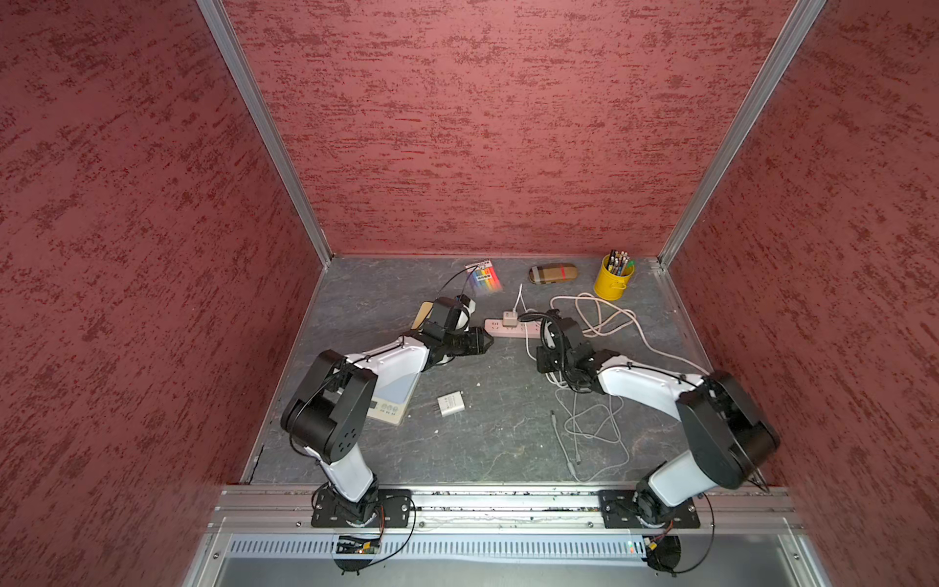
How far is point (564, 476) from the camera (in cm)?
80.1
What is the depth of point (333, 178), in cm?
103.7
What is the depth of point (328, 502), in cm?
75.6
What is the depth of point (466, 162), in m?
0.982
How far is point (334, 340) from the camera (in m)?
1.031
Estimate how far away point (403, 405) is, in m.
0.883
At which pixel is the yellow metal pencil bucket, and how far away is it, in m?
(609, 285), 1.070 m
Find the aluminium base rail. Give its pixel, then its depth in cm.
(260, 536), 99.6 cm
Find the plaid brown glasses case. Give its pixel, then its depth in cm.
(538, 274), 114.8 cm
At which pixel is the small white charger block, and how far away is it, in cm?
(451, 403), 88.2 cm
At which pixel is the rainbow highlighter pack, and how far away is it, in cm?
(485, 281), 115.5 cm
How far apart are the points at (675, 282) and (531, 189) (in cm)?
61.9
